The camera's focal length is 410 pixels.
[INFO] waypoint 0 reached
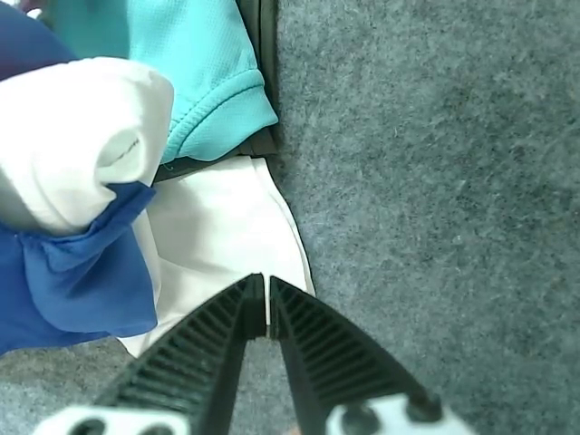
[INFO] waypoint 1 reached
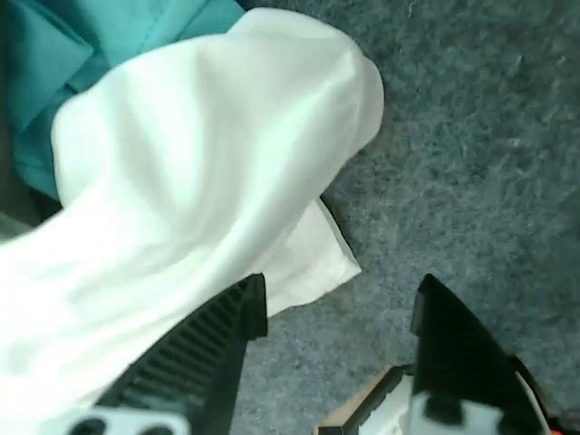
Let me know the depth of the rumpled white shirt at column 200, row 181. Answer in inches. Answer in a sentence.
The distance between the lens and the rumpled white shirt at column 200, row 181 is 4.6 inches.
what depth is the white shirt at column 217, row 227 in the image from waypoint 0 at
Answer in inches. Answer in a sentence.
From where the picture was taken, the white shirt at column 217, row 227 in the image from waypoint 0 is about 9.1 inches away.
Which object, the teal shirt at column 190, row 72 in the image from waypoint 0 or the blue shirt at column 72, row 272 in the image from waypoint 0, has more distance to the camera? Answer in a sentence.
Seen from the camera, of the teal shirt at column 190, row 72 in the image from waypoint 0 and the blue shirt at column 72, row 272 in the image from waypoint 0 the further one is the teal shirt.
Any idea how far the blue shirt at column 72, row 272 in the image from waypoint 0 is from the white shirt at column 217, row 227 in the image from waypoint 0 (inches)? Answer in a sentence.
The 3D distance between the blue shirt at column 72, row 272 in the image from waypoint 0 and the white shirt at column 217, row 227 in the image from waypoint 0 comes to 4.0 inches.
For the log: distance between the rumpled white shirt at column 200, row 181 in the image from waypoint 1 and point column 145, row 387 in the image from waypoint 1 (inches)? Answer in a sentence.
The Euclidean distance from the rumpled white shirt at column 200, row 181 in the image from waypoint 1 to point column 145, row 387 in the image from waypoint 1 measures 2.2 inches.
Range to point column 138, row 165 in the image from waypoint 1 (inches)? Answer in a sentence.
Looking through the camera, point column 138, row 165 in the image from waypoint 1 is about 4.4 inches away.
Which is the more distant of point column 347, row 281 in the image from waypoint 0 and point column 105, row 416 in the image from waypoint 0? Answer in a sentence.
Of point column 347, row 281 in the image from waypoint 0 and point column 105, row 416 in the image from waypoint 0, the more distant from the viewpoint is point column 347, row 281 in the image from waypoint 0.
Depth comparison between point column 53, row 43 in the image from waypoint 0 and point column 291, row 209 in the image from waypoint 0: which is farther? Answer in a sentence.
Of point column 53, row 43 in the image from waypoint 0 and point column 291, row 209 in the image from waypoint 0, the more remote from the camera is point column 291, row 209 in the image from waypoint 0.
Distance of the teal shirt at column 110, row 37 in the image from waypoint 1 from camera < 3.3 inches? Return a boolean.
false
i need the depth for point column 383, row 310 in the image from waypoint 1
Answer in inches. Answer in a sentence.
The z-distance from the camera to point column 383, row 310 in the image from waypoint 1 is 8.1 inches.
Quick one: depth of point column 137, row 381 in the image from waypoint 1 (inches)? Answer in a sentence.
Point column 137, row 381 in the image from waypoint 1 lies at roughly 3.4 inches from the camera.
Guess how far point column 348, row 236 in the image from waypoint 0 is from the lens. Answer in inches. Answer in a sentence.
Point column 348, row 236 in the image from waypoint 0 appears at a camera distance of 9.3 inches.
